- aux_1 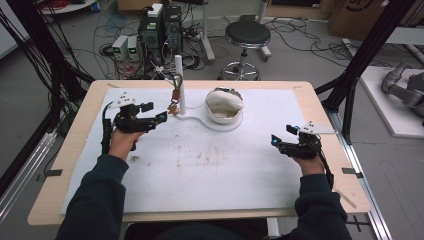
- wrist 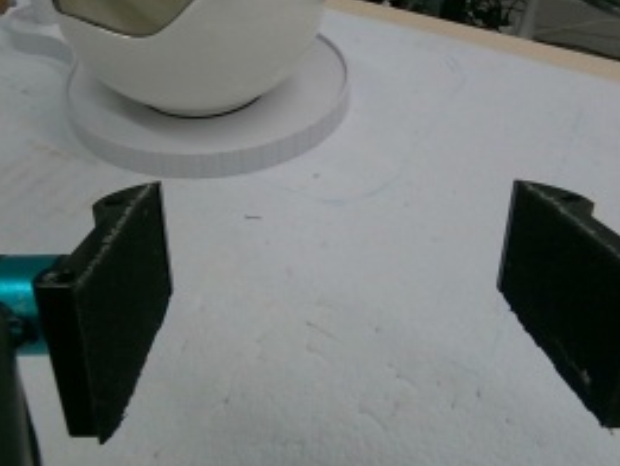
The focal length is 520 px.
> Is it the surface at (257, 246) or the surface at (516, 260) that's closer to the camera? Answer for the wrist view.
The surface at (516, 260) is in front.
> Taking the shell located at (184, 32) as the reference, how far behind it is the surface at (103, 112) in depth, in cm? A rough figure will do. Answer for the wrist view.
By about 6 centimeters.
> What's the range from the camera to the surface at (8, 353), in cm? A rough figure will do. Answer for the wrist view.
I'd say 7 centimeters.
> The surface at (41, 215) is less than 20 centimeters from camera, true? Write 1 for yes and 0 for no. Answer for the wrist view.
0
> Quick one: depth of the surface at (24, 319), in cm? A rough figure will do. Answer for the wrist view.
I'd estimate 8 centimeters.
